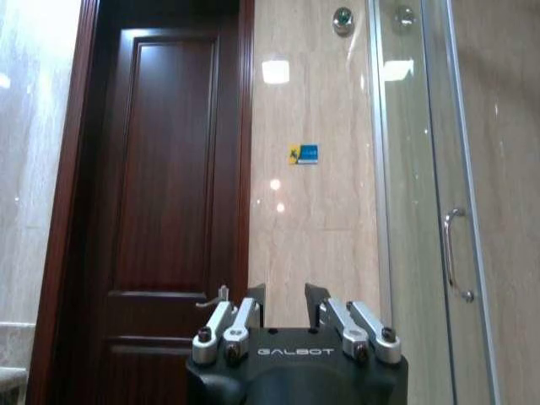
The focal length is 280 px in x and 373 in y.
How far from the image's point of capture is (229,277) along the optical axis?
115.2 cm

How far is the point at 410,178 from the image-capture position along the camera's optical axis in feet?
3.50

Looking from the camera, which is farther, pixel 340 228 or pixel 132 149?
pixel 132 149

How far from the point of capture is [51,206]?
1157 mm

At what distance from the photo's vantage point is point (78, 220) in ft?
3.83

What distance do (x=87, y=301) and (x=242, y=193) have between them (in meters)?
0.76

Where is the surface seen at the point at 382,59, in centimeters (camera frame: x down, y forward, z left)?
(-47.3, 116.4, -46.9)

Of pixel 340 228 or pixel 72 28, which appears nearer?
pixel 340 228

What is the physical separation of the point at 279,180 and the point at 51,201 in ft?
3.21

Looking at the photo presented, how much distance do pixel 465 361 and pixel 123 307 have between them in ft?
3.93

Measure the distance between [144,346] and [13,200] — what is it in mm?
746

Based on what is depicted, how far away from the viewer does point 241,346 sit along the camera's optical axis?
128mm

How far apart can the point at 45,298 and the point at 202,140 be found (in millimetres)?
786

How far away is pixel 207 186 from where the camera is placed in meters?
1.23

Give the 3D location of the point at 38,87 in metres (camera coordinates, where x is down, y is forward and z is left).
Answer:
(-0.409, 1.238, 1.074)

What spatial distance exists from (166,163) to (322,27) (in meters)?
0.85

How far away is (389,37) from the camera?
3.870ft

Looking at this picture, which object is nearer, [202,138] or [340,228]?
[340,228]

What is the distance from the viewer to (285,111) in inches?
46.30

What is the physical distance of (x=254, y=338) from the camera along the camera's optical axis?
13.7 centimetres

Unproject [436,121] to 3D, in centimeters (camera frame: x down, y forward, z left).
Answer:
(-16.7, 70.7, -42.5)
